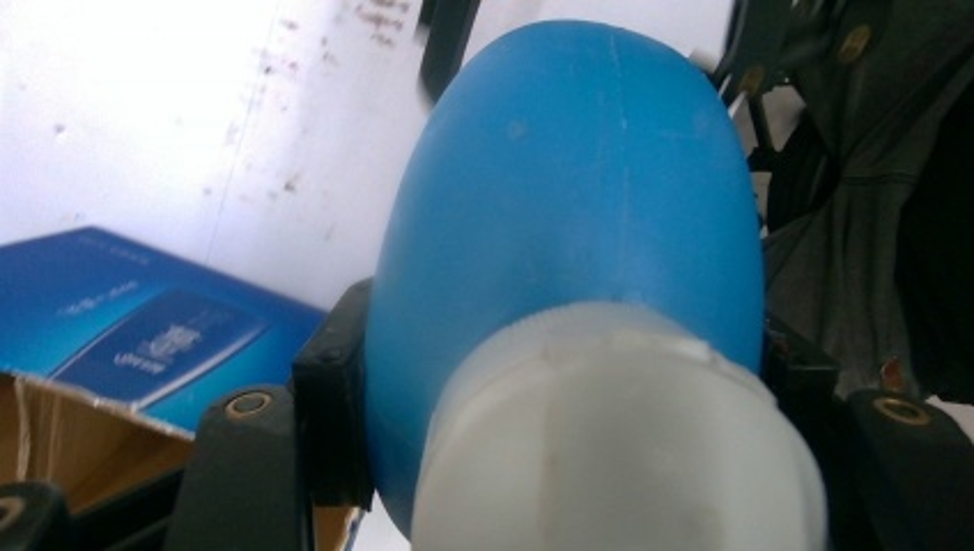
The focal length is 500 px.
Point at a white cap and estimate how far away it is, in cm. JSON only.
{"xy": [614, 441], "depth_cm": 5.6}
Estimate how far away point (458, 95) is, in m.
0.092
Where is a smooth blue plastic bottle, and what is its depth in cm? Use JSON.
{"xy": [577, 200], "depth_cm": 7.6}
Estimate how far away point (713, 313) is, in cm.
7.9
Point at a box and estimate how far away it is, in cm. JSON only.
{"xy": [141, 334], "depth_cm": 26.5}
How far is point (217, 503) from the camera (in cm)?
6.0
